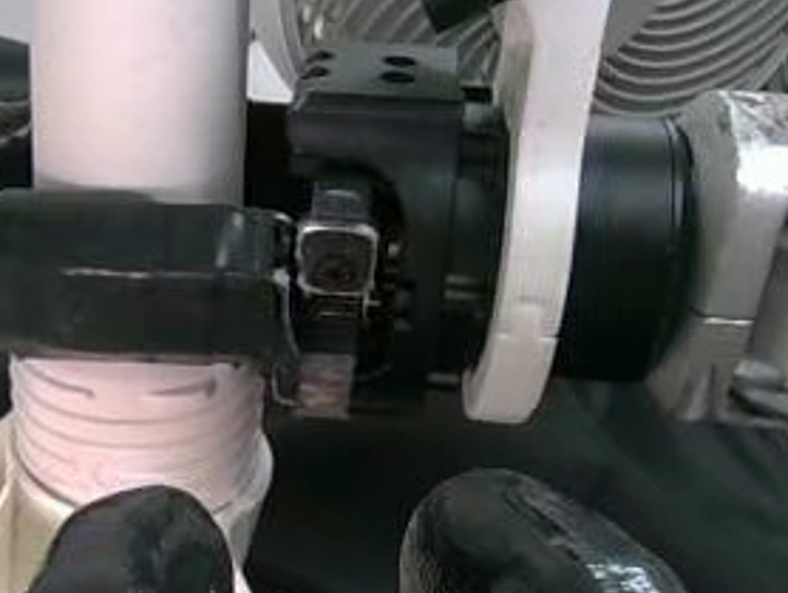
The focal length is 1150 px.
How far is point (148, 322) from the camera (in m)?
0.175
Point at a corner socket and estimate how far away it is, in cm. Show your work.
Pixel: (128, 441)
Edge pixels: (9, 452), (269, 464)
Apparent size = √((269 − 9)² + (464 − 452)²) = 260 px
Physical size ≈ 4.9 cm
Depth = focal length × physical size ÷ apparent size = 1150 × 4.9 ÷ 260 = 21.7 cm
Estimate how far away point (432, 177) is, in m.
0.182
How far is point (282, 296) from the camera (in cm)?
17.4
